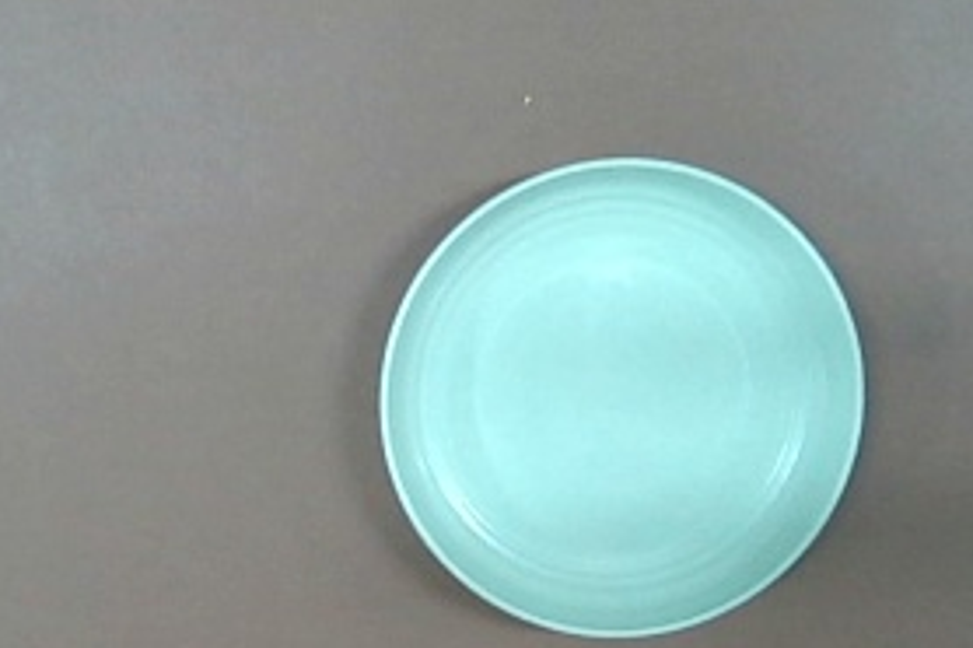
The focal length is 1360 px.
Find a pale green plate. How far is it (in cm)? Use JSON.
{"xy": [624, 359], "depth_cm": 53.6}
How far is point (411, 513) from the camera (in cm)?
53.8
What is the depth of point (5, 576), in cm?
56.1
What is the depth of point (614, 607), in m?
0.54
